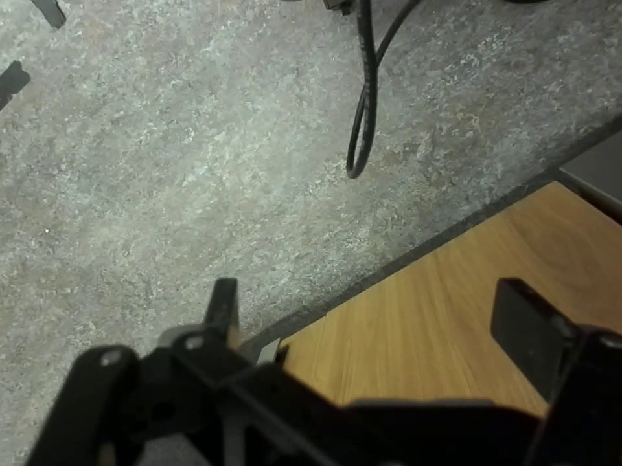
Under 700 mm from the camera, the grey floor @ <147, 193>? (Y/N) N
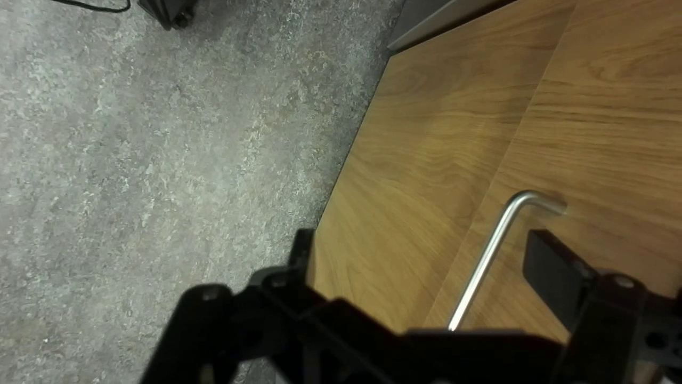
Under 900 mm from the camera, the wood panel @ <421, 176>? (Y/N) Y
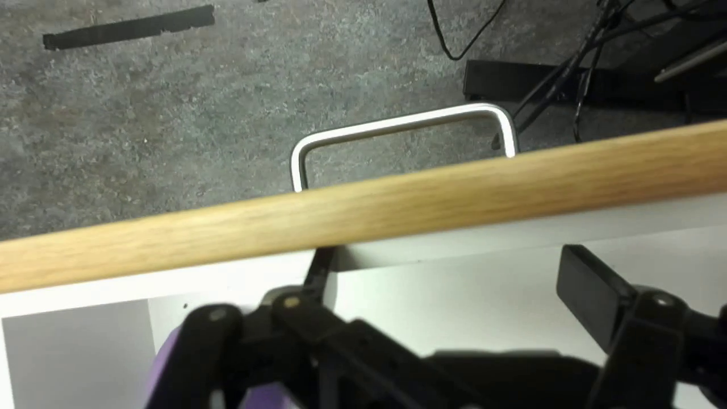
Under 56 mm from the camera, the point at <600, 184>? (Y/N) N
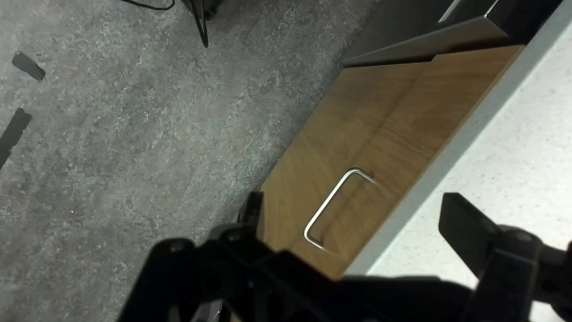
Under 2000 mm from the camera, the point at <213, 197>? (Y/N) Y
